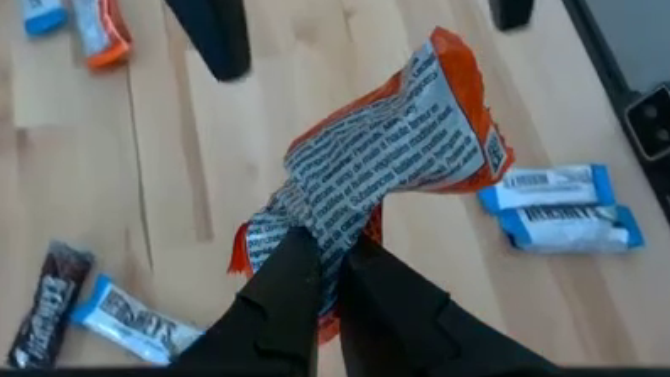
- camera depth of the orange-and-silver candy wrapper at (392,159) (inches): 3.7
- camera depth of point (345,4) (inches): 17.5
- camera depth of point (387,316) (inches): 2.8
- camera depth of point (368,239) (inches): 4.0
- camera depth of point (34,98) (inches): 15.1
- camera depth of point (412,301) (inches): 3.0
